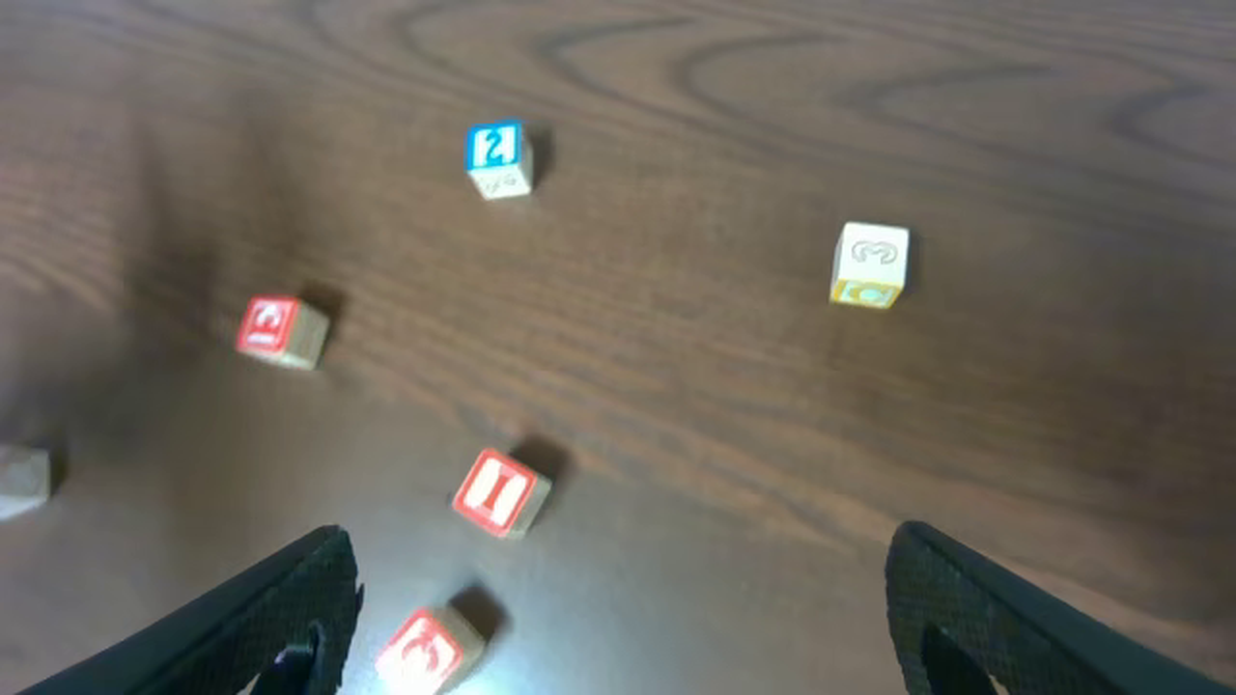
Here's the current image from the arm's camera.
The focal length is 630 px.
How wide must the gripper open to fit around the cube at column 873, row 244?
0.033 m

